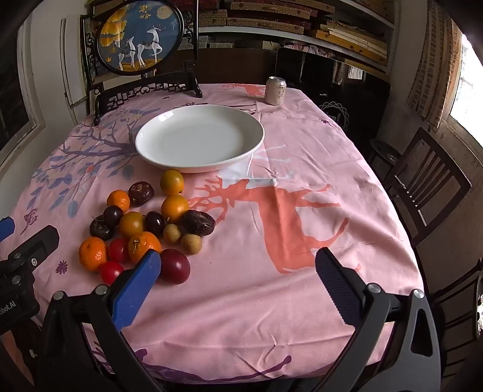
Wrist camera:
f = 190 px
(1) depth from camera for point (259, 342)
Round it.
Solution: Depth: 0.14 m.
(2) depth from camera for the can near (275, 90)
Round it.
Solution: Depth: 0.51 m.
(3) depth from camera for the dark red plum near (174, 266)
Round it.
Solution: Depth: 0.17 m.
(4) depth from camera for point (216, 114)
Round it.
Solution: Depth: 0.43 m.
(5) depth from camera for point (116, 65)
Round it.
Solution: Depth: 0.40 m.
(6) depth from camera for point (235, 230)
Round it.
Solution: Depth: 0.24 m.
